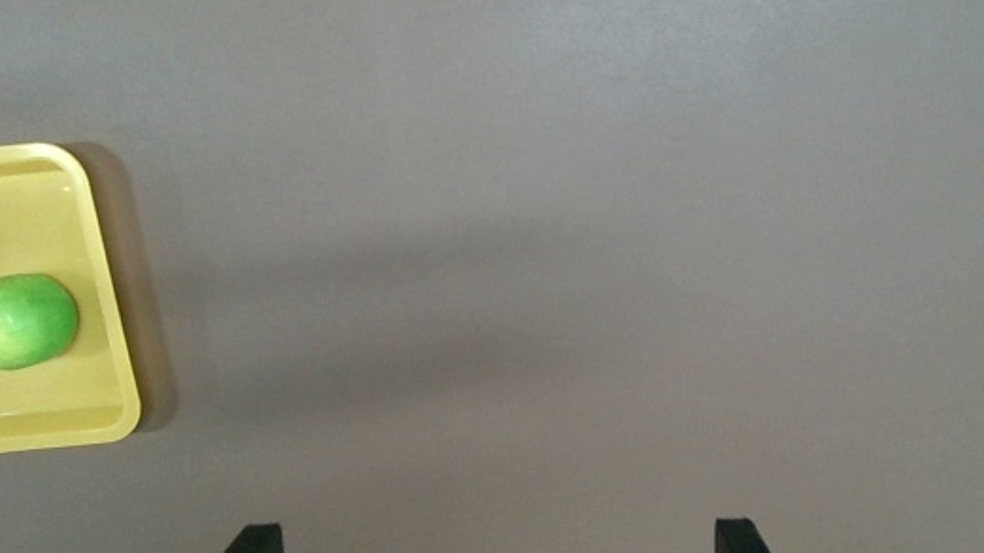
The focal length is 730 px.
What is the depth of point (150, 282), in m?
0.639
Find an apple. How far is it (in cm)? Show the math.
Pixel: (12, 321)
Endpoints: (0, 277), (29, 365)
Size in the image = √((29 − 0)² + (365 − 277)²) = 93 px
True size ≈ 7.5 cm
Depth = focal length × true size / size in the image = 730 × 7.5 / 93 = 58.9 cm
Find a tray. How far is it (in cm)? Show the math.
Pixel: (17, 204)
Endpoints: (12, 147), (41, 447)
Size in the image = √((41 − 12)² + (447 − 147)²) = 301 px
True size ≈ 26.4 cm
Depth = focal length × true size / size in the image = 730 × 26.4 / 301 = 64.0 cm
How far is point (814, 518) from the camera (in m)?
0.674
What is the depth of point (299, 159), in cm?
61.3
